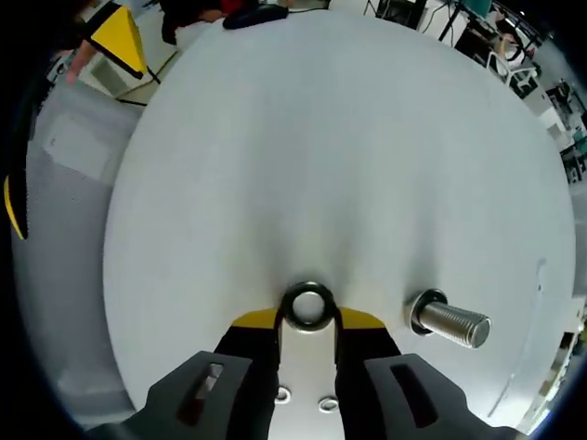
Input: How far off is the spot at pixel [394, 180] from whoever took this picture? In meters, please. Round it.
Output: 0.13 meters
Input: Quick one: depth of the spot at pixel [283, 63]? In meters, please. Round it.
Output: 0.16 meters
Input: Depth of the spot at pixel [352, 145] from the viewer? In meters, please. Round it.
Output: 0.14 meters
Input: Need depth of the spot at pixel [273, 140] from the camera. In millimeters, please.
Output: 145 millimeters
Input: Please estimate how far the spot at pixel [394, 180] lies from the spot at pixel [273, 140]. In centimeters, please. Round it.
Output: 10 centimeters
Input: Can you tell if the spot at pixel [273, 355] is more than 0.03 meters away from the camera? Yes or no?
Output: yes
